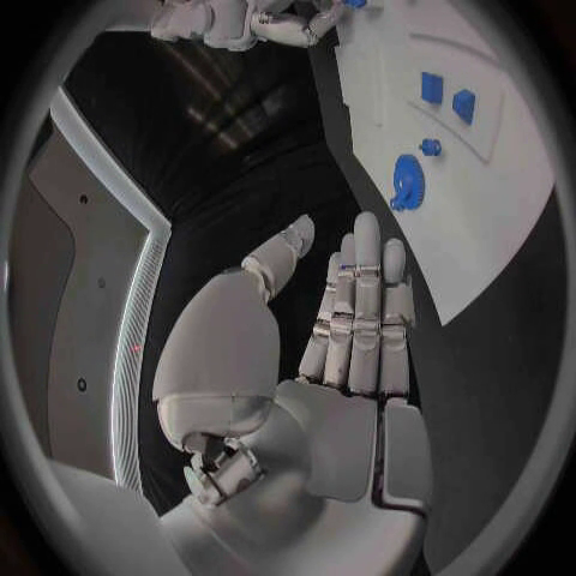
Between the spot at x=435, y=321 and the spot at x=312, y=205, which is at greater depth? -> the spot at x=312, y=205
Judging from the image, how far is the spot at x=435, y=321 from the spot at x=211, y=121? (in millimetres) Roughly is fine. -> about 1315 millimetres
The spot at x=343, y=228 or the spot at x=355, y=120, which one's closer? -> the spot at x=355, y=120
How far into the scene is the spot at x=424, y=219, counting from the camera? (in millimetres) Roughly is fine. -> about 163 millimetres
What's the spatial distance between the spot at x=325, y=217 and the spot at x=424, y=219? (in millimetres) Roughly is fine. -> about 621 millimetres
